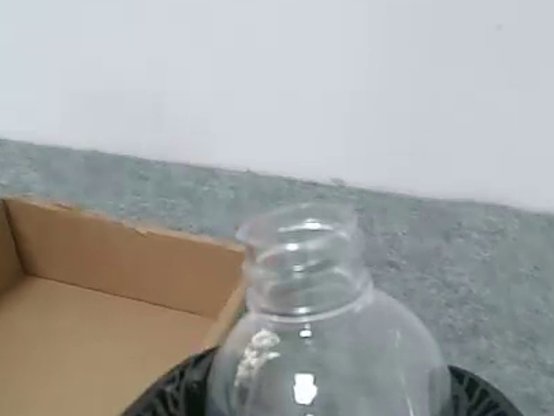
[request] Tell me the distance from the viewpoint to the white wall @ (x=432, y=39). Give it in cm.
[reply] 43.1 cm or so.
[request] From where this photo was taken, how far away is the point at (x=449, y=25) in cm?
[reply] Estimated at 42.5 cm.
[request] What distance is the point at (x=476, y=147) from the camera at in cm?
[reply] It's about 45.9 cm away.
